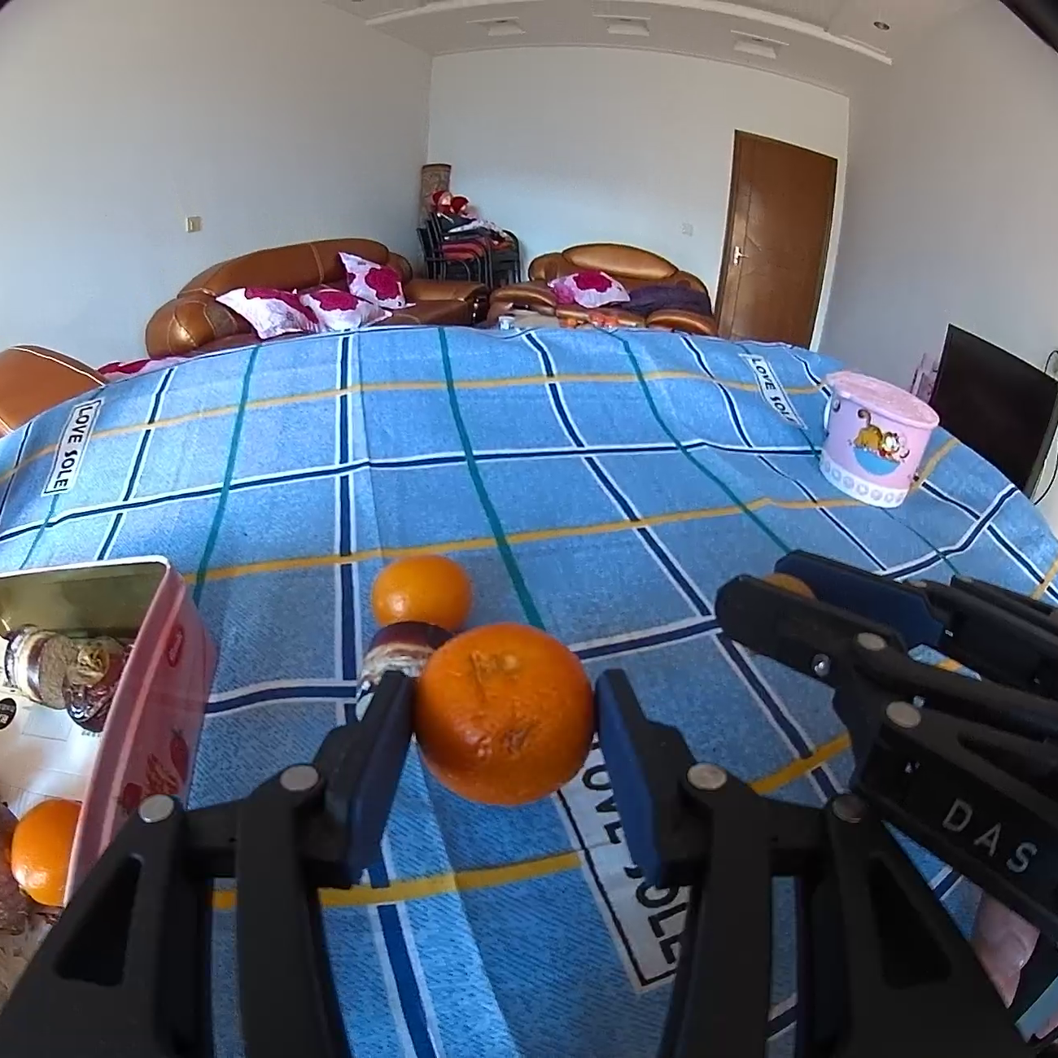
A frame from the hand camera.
### Ignoring horizontal offset, is the blue cloth at x=601, y=479 down or up from the large orange at x=506, y=703 in the frame? Format: JSON
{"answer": "up"}

### At a 90 millimetres opening, is the large orange at x=506, y=703 narrow enough for the gripper fingers? Format: JSON
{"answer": true}

### The blue cloth at x=601, y=479 is the target. Does the large orange at x=506, y=703 need to go farther from the camera or closer to it to reach it? Answer with one word. Format: JSON
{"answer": "farther"}

